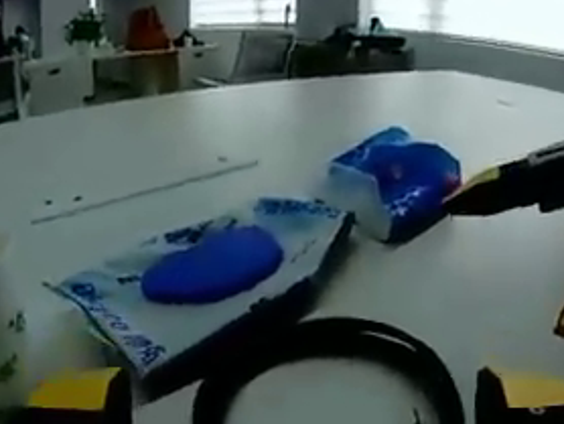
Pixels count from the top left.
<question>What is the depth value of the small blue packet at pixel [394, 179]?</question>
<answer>Roughly 0.385 m from the viewpoint.</answer>
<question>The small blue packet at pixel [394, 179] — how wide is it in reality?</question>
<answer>Around 0.105 m across.</answer>
